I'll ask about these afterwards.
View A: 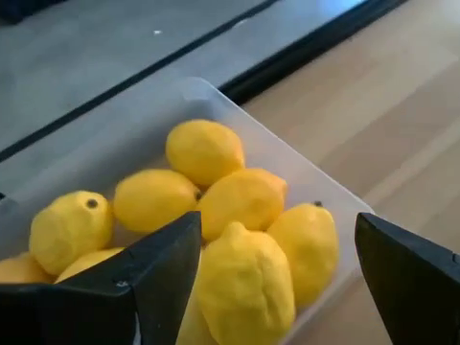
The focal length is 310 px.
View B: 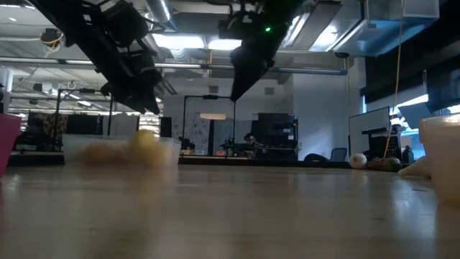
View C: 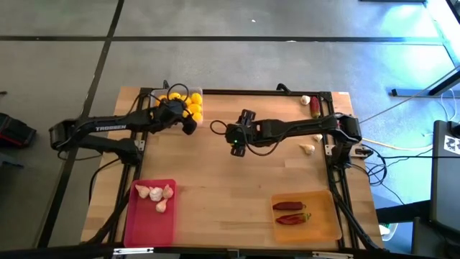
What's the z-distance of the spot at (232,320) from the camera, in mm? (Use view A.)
The depth of the spot at (232,320) is 145 millimeters.
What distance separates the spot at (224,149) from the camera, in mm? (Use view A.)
The spot at (224,149) has a depth from the camera of 224 millimeters.
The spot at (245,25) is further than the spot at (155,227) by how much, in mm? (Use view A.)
Depth-wise, the spot at (245,25) exceeds the spot at (155,227) by 1591 millimeters.
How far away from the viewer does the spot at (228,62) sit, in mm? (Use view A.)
Relative to the camera, the spot at (228,62) sits at a depth of 1659 millimeters.
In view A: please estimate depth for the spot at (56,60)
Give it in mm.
The photo places the spot at (56,60) at a depth of 1938 millimeters.
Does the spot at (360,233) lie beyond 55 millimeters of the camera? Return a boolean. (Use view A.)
true
